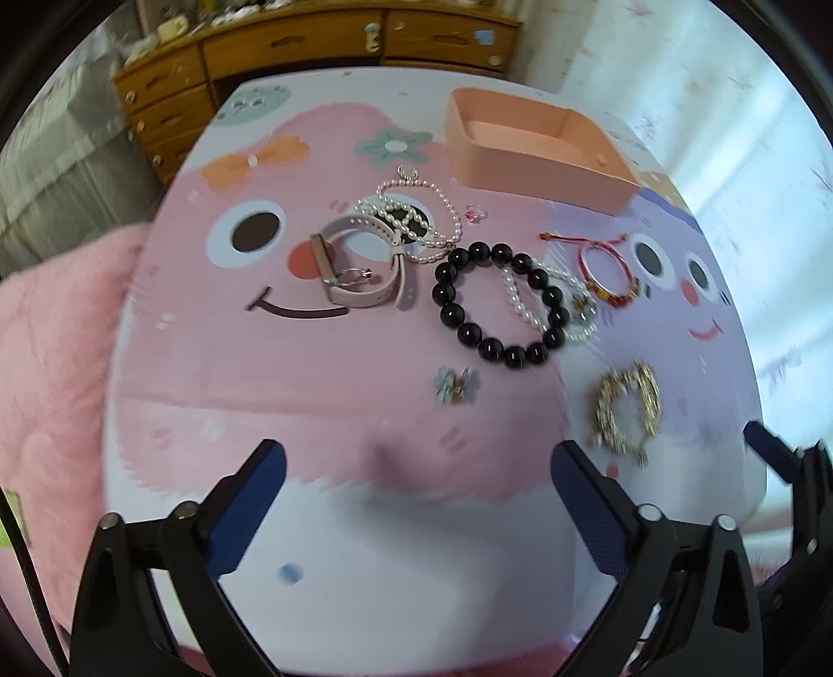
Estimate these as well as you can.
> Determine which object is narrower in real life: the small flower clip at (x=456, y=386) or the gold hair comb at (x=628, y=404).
The small flower clip
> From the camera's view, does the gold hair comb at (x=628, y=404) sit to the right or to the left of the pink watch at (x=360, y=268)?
Right
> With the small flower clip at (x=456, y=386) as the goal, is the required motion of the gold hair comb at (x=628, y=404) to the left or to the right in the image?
Left
